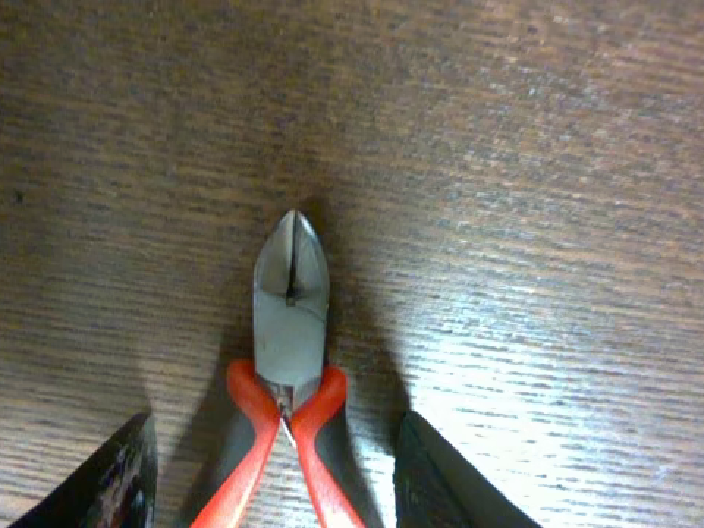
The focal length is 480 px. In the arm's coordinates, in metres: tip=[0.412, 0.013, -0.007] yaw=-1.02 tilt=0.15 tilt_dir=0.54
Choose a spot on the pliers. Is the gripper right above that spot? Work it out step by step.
Pliers: pixel (288, 389)
Going straight down, the gripper lands at: (280, 437)
Gap right in the image: about 0.001 m
Gap up in the image: about 0.012 m
Image right, in the arm's axes = (cos(yaw), sin(yaw)) = (cos(-1.02), sin(-1.02)) = (0.523, -0.852)
Image up, in the arm's axes = (-sin(yaw), cos(yaw)) = (0.852, 0.523)
Move = gap right * image right + gap up * image up = 0.001 * (0.523, -0.852) + 0.012 * (0.852, 0.523) = (0.011, 0.005) m
Target = tip + move = (0.412, 0.013) + (0.011, 0.005) = (0.423, 0.018) m
Distance to move = sqrt(0.011^2 + 0.005^2) = 0.012 m
Lined up (within 0.02 m)? 0.012 < 0.02, so yes
